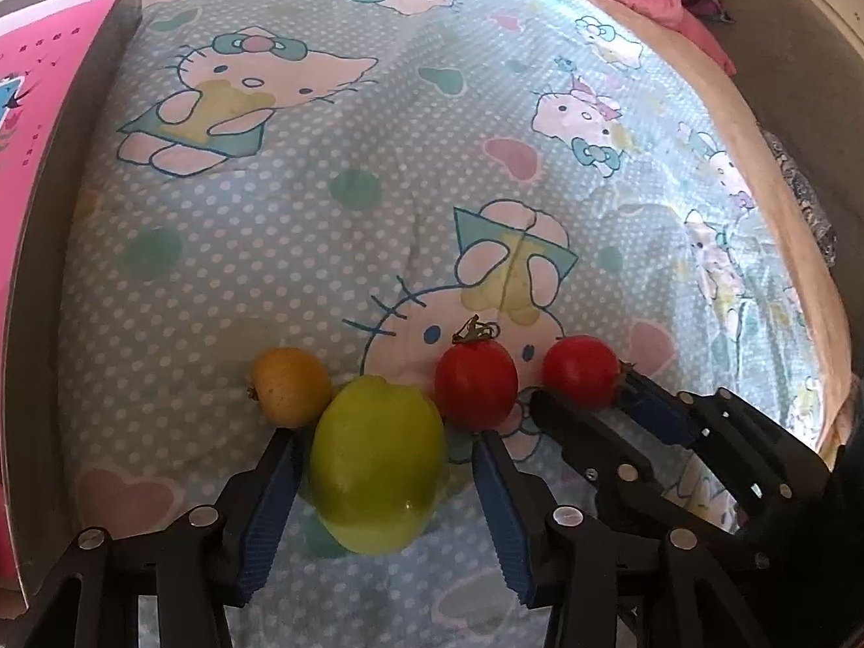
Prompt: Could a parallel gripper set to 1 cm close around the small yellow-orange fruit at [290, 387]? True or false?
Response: False

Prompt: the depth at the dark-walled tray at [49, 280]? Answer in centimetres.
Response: Around 9.3 cm

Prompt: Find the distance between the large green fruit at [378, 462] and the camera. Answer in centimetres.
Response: Around 9.8 cm

